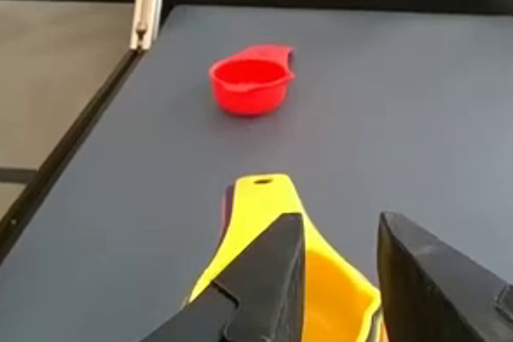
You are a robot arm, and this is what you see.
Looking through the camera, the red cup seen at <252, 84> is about 42.8 cm away.
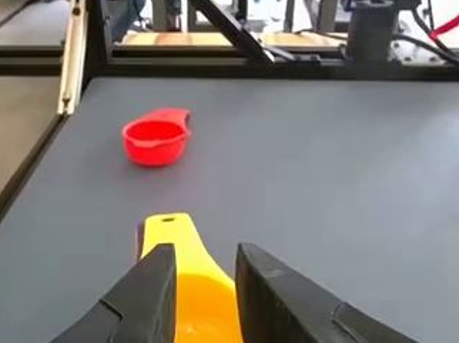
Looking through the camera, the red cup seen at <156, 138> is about 47.0 cm away.
